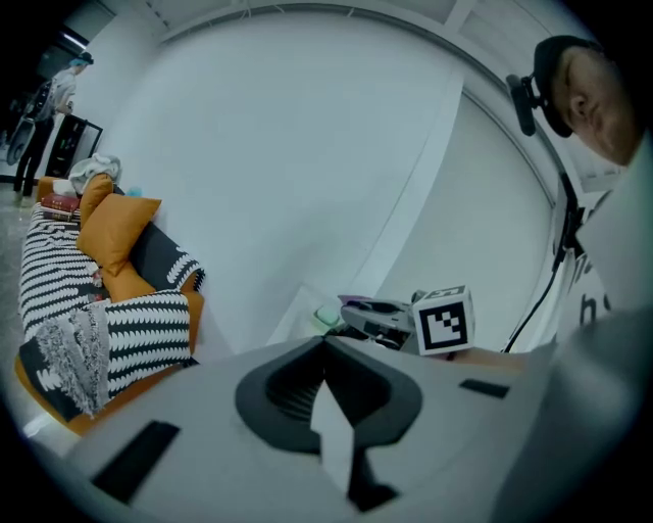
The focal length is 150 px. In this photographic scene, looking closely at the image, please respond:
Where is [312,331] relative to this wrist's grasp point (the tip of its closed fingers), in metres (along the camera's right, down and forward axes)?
(-0.034, 0.110, 0.230)

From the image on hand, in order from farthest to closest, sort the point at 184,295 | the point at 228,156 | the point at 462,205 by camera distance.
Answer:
the point at 462,205 > the point at 228,156 > the point at 184,295

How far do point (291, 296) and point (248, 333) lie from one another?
256 millimetres

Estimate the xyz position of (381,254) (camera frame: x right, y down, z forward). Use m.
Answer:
(0.198, -0.022, 0.514)

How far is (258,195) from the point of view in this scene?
1.661 feet

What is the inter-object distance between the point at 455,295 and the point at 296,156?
0.60 meters

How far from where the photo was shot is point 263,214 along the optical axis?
1.680 feet

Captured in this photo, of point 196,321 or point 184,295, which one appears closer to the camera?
point 184,295

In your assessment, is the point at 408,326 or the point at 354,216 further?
the point at 354,216

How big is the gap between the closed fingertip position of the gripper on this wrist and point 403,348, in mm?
135

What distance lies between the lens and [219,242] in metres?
0.53

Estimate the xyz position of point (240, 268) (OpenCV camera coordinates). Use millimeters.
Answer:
(-312, 26, 532)

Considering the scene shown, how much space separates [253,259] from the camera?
0.53 meters

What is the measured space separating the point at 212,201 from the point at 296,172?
35.4 cm

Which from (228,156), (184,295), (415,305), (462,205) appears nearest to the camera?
(415,305)

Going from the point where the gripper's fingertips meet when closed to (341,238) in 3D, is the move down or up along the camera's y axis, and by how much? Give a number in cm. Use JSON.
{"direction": "up", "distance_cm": 13.0}

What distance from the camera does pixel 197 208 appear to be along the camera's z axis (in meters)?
0.52

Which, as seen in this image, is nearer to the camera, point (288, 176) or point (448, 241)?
point (288, 176)

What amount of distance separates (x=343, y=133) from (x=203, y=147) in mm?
614

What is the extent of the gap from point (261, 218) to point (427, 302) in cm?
53.3

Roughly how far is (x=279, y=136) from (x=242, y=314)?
0.71m

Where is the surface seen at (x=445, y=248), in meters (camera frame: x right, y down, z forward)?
(0.622, -0.064, 0.669)

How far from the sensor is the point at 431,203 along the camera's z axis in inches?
25.61

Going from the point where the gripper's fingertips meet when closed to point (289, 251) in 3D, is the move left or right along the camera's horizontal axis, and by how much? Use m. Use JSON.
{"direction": "left", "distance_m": 0.128}

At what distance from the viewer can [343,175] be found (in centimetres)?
49.1

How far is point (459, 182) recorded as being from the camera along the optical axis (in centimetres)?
63.0

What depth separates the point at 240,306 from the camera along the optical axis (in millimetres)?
547
